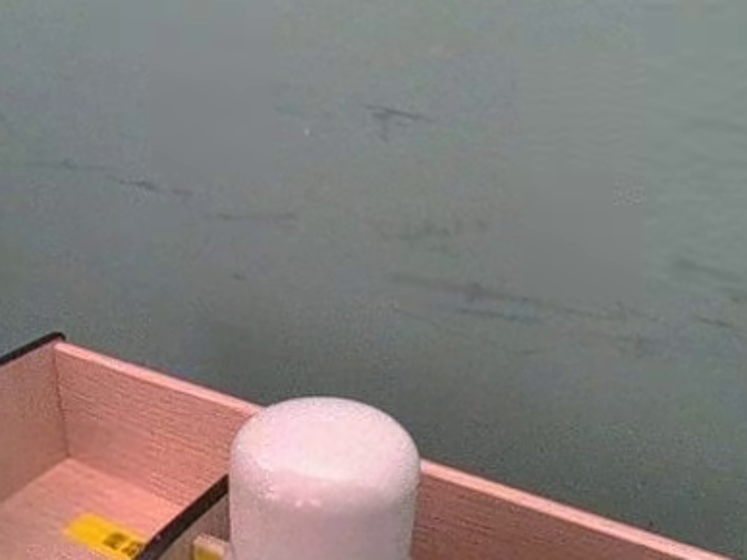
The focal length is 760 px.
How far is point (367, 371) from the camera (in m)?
0.33
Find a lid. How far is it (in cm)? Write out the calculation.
Location: (323, 466)
Endpoints: (230, 502), (414, 502)
Apparent span = 414 - 230 = 184 px
Physical span ≈ 3.4 cm
Depth = focal length * physical span / apparent span = 760 * 3.4 / 184 = 14.0 cm
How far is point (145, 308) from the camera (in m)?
0.39
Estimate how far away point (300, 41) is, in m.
0.28
